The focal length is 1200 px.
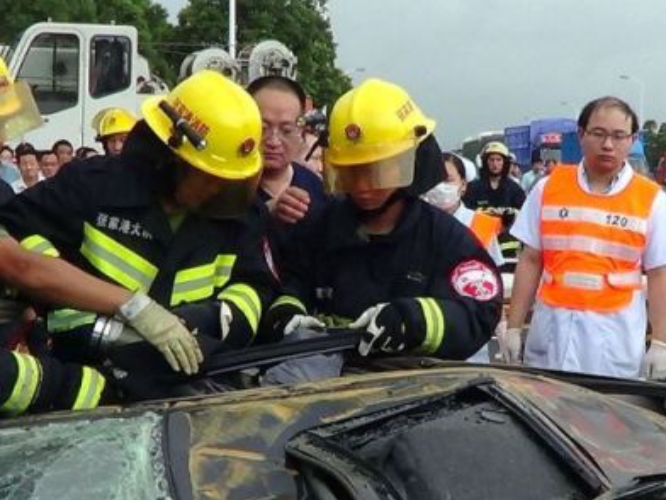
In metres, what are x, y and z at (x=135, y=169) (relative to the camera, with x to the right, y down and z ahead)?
(-0.49, -0.20, 2.94)

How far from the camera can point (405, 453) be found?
2.02m

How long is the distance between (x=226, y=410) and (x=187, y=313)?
2.56 ft

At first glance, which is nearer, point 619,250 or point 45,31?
point 619,250

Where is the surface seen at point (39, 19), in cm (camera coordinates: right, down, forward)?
(-625, -491, 2556)

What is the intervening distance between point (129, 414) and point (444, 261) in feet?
4.13

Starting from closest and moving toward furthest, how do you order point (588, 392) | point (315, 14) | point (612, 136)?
point (588, 392), point (612, 136), point (315, 14)

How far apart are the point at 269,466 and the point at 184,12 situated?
39.4m

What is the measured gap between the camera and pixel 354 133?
3.22 meters

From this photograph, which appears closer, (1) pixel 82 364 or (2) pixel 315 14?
(1) pixel 82 364

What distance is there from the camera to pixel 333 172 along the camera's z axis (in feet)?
10.8

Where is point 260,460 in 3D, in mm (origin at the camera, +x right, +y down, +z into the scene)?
(-119, 345, 1973)

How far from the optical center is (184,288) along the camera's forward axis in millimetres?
2914

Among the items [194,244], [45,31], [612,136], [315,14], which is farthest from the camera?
[315,14]

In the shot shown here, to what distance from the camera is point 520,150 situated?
33341 mm

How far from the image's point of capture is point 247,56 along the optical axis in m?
10.2

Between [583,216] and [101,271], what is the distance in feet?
6.76

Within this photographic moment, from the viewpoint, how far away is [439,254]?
3181mm

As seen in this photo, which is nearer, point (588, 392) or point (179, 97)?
point (588, 392)

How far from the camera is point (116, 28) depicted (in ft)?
42.1

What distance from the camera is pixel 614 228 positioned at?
168 inches

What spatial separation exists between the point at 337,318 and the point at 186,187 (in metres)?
0.58

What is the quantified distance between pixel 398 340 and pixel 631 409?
643mm
